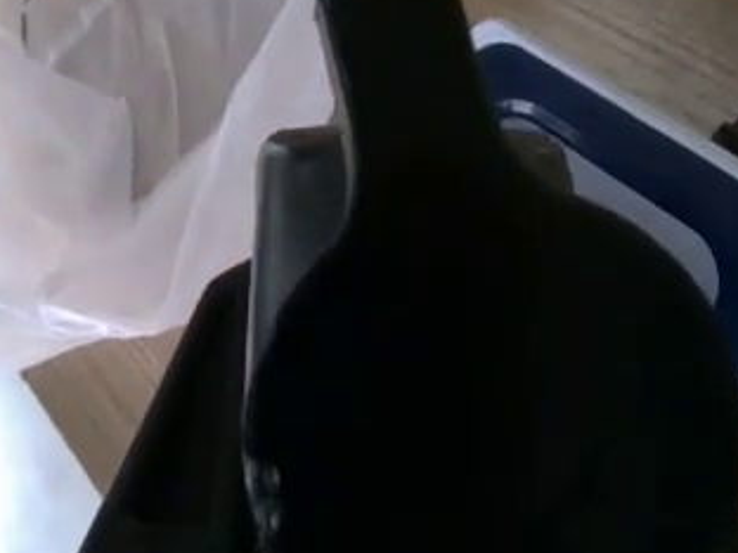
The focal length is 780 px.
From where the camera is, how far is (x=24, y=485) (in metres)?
1.430

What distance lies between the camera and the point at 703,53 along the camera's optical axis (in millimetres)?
214

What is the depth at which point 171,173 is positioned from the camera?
0.301 metres

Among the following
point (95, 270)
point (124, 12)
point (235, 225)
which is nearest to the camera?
point (235, 225)

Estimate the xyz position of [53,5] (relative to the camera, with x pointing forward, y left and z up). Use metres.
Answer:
(0.345, 0.143, 0.122)

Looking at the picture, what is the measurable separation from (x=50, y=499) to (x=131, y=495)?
148.4 centimetres

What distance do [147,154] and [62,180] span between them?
0.123 feet

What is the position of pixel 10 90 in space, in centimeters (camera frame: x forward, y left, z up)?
(31.2, 14.8, 7.7)

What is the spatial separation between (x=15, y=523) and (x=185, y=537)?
1572 mm

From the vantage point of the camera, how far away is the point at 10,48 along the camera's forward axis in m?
0.324

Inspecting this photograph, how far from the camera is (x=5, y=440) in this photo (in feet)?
4.841

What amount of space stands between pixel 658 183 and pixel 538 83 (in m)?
0.033

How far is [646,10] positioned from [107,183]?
0.677 ft

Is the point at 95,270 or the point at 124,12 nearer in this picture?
the point at 95,270

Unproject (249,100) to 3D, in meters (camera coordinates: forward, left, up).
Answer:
(0.216, 0.034, 0.049)

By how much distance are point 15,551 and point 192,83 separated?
1.407m

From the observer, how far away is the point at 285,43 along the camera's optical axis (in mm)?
215

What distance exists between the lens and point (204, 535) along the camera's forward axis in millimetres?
78

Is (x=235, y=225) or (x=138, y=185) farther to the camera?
(x=138, y=185)

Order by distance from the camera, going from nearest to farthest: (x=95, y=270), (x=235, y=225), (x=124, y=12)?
1. (x=235, y=225)
2. (x=95, y=270)
3. (x=124, y=12)

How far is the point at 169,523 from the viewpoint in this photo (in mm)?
79

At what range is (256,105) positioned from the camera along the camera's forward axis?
216 millimetres
